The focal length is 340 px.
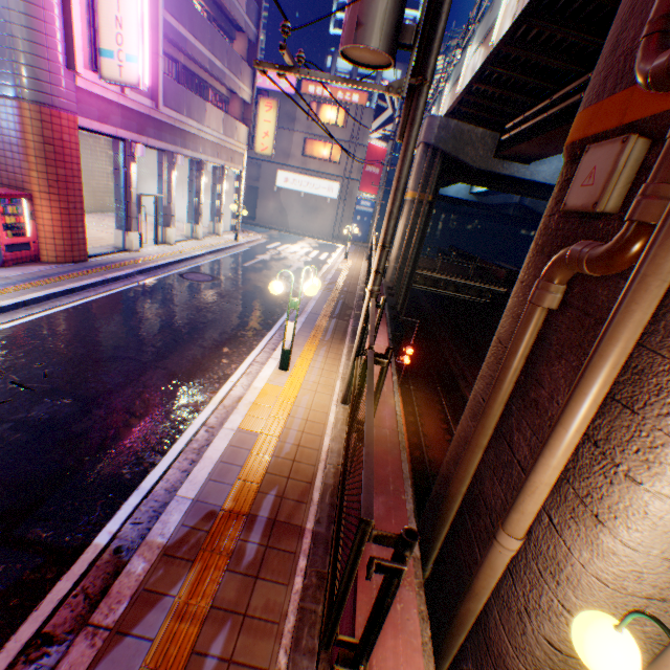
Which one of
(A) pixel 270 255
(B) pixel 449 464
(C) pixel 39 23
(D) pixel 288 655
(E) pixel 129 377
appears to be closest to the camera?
(D) pixel 288 655

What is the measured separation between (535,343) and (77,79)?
1395 cm

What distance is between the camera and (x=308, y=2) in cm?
4975

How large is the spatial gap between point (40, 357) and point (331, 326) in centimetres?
706

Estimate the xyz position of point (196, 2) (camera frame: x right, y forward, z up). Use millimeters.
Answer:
(-7421, 17922, 17782)

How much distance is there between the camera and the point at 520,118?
15.8 meters

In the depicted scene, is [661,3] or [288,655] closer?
[661,3]

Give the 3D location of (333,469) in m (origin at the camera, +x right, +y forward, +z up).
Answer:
(-0.02, 5.01, -2.01)

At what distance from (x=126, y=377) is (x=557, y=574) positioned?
23.1 ft

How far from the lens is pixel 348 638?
2072 mm

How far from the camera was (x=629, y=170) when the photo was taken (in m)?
2.71

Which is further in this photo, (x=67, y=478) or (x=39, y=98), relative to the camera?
(x=39, y=98)

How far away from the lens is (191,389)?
6531 mm

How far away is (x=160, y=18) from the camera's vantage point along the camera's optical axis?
1229cm

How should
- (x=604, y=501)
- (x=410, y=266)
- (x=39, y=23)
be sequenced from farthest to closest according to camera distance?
1. (x=410, y=266)
2. (x=39, y=23)
3. (x=604, y=501)

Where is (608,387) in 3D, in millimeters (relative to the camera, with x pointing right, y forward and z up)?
(2043, 2500, -395)

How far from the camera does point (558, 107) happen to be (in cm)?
1232

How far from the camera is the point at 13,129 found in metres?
9.52

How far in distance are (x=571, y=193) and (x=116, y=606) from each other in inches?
225

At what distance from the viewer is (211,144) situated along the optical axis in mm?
18547

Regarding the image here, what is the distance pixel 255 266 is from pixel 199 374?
11.1m

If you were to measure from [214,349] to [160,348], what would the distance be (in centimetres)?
117

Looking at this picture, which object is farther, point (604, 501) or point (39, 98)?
point (39, 98)
